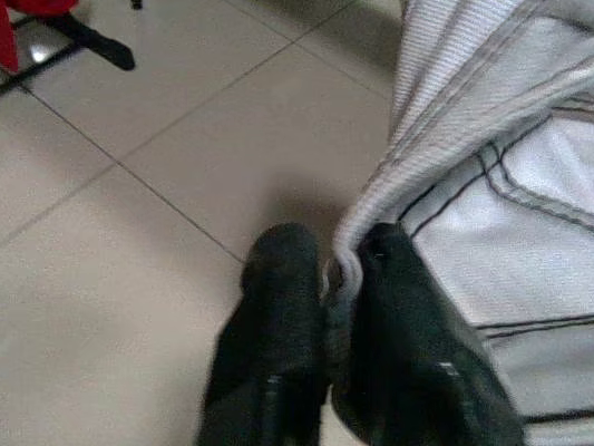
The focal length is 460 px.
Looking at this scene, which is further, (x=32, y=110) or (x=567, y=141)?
(x=32, y=110)

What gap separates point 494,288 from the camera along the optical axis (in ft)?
0.33

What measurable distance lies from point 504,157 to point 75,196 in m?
0.82

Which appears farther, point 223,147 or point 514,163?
point 223,147

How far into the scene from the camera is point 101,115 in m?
0.88

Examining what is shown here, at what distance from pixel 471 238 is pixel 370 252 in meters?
0.04

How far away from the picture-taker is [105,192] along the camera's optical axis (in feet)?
2.66

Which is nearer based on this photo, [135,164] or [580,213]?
[580,213]

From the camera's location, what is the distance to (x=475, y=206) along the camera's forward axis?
0.11 meters

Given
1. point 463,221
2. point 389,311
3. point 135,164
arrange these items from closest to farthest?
point 389,311, point 463,221, point 135,164

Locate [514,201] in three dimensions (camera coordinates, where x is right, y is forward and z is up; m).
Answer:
(0.054, 0.111, 0.005)

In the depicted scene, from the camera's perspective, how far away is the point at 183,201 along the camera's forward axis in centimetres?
81.8

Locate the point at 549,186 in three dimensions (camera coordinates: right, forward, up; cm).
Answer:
(6.7, 11.8, 0.9)

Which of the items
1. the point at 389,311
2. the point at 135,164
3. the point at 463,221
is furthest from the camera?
the point at 135,164

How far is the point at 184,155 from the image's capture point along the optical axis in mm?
861

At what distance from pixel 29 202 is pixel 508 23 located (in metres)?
0.87

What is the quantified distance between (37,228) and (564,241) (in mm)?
836

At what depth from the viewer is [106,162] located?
2.746 feet

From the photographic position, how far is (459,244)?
10.1 centimetres

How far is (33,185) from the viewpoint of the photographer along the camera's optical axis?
80.4cm

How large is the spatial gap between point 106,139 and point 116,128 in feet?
0.10

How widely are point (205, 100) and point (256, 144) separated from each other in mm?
150

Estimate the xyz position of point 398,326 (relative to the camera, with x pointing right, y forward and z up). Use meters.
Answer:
(0.014, 0.062, -0.014)
